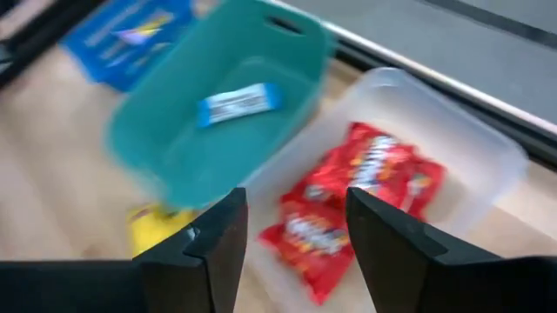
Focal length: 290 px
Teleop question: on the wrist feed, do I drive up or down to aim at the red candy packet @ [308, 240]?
down
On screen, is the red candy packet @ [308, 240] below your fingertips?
yes
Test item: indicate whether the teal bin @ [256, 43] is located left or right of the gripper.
left
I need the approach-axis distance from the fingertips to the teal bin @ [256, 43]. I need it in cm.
25.5
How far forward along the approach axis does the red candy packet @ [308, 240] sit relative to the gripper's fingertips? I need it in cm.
9.8
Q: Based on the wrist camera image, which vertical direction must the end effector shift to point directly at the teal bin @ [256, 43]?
up
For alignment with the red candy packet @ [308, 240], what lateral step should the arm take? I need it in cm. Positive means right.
1.6
